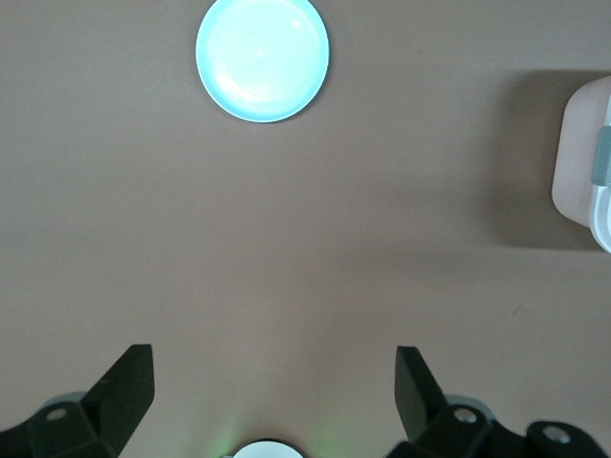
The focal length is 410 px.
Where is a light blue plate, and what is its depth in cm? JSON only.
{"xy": [261, 49], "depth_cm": 57.6}
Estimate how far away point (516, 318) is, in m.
0.648
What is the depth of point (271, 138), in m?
0.607
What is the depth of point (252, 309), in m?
0.662
